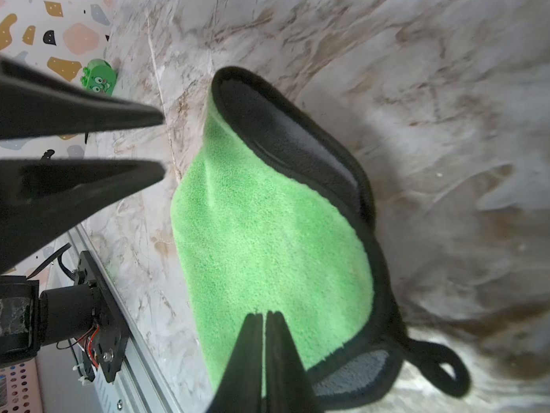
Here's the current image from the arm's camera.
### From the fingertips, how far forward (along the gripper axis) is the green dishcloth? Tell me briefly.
Around 62mm forward.

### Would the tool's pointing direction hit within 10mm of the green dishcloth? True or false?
False

